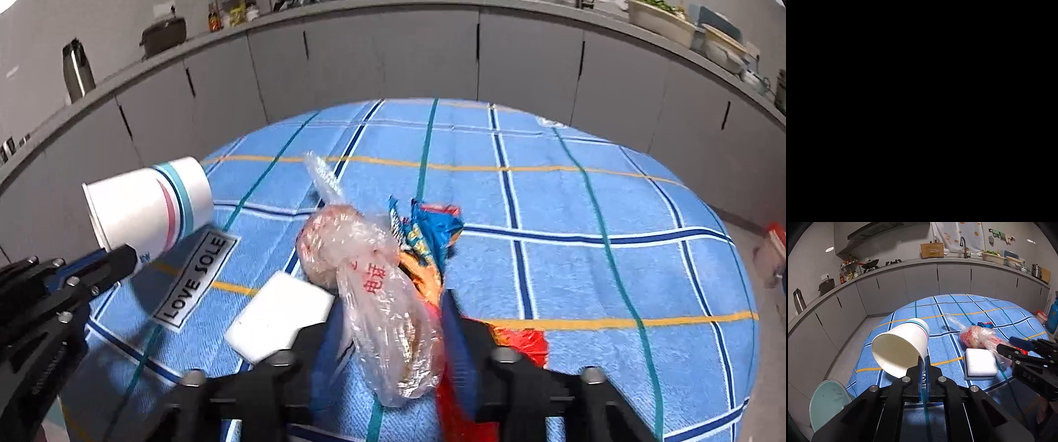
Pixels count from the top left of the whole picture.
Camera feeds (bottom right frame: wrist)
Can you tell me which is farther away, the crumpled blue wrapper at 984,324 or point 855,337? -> point 855,337
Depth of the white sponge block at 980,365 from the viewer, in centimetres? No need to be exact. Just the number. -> 15
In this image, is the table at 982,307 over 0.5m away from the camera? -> no
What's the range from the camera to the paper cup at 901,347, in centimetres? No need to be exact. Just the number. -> 14
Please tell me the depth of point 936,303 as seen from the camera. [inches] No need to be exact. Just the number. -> 15
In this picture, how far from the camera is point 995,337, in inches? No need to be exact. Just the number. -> 6
